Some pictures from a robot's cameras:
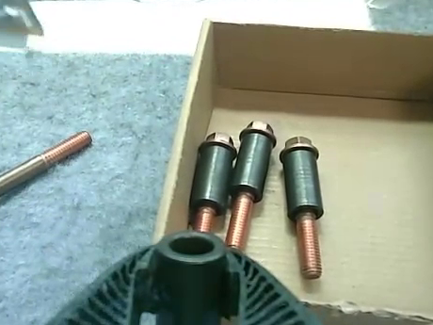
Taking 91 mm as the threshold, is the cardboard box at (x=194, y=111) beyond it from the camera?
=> Yep.
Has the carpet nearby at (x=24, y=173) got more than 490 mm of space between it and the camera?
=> Nope.
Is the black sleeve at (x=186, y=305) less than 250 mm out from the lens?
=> Yep.
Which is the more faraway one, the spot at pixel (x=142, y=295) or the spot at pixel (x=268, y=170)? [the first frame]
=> The spot at pixel (x=268, y=170) is farther.
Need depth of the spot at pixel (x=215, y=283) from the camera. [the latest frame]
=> 114 mm.
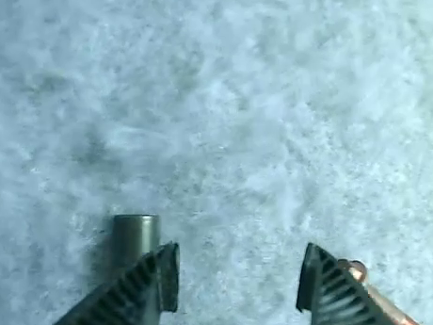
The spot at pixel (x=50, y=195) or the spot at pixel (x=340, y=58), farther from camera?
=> The spot at pixel (x=340, y=58) is further away.
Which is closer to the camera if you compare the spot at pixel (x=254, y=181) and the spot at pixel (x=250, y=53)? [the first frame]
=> It's the spot at pixel (x=254, y=181).
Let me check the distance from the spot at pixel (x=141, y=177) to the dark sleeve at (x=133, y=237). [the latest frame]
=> Around 26 mm, point to point.
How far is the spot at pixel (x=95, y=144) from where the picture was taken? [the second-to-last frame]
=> Around 251 mm.
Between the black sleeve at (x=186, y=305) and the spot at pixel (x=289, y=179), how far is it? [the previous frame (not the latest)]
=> About 119 mm apart.
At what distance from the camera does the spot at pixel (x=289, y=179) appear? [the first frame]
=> Roughly 218 mm.
